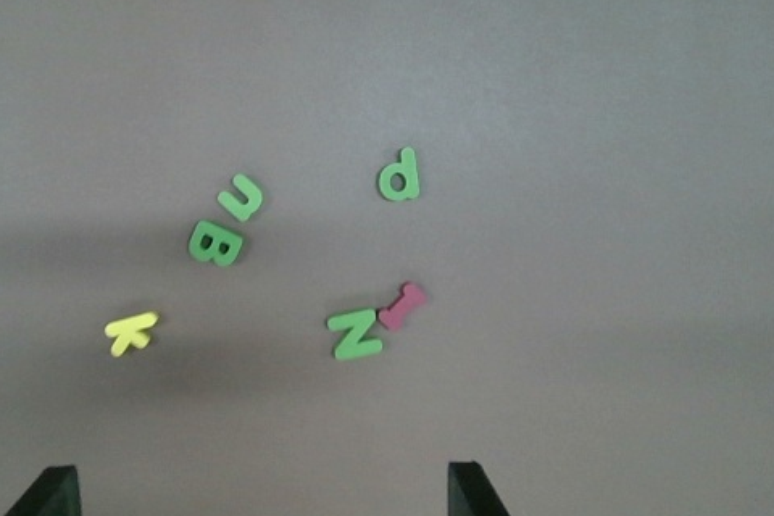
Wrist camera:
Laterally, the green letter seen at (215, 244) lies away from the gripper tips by 4.5 cm left.
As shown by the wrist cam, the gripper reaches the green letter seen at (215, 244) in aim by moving up.
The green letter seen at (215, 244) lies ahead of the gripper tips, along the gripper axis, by 24.0 cm.
